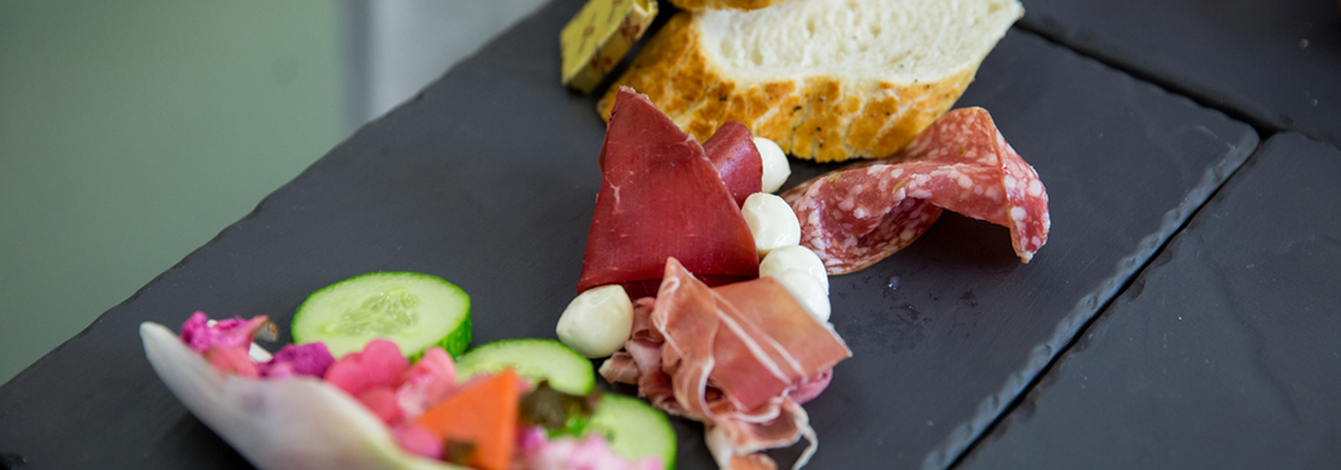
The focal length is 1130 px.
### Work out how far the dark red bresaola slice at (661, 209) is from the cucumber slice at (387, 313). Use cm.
7.1 cm.

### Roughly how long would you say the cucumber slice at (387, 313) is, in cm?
4.2 cm.

